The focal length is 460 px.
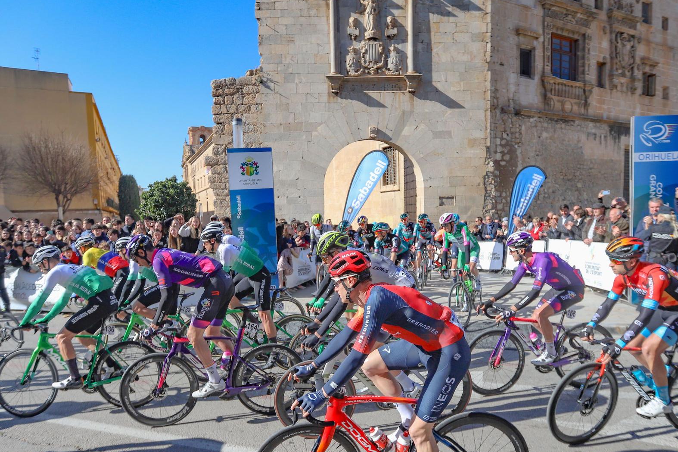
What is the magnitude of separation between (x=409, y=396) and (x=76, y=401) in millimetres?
3971

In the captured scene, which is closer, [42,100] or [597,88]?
[597,88]

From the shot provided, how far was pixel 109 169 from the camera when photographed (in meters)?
57.7

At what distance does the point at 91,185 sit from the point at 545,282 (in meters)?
37.7

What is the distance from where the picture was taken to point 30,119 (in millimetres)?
36032

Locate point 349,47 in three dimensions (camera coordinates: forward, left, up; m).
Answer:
(18.16, -0.41, 6.93)

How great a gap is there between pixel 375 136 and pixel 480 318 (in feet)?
36.5

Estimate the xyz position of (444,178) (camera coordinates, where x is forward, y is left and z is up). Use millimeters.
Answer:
(18762, -4283, 1924)

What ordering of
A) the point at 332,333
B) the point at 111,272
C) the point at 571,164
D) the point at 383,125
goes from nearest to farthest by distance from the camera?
the point at 332,333 < the point at 111,272 < the point at 383,125 < the point at 571,164

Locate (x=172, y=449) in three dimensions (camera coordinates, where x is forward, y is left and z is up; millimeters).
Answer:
(4046, 1520, -2033)

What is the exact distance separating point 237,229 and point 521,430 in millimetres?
7645

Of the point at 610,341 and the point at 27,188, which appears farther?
the point at 27,188

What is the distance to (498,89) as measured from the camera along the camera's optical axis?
1941 centimetres

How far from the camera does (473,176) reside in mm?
18904

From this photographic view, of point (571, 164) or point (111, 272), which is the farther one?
point (571, 164)

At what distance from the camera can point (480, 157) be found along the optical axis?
1893 cm

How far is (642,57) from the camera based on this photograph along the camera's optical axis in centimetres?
2460

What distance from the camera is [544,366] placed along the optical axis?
16.9 ft

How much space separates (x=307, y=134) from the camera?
59.3 feet

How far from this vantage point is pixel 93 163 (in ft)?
119

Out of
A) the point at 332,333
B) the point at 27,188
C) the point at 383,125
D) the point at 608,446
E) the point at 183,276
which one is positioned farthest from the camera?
the point at 27,188

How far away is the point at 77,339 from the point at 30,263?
6386 millimetres

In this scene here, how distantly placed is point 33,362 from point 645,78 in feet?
98.5
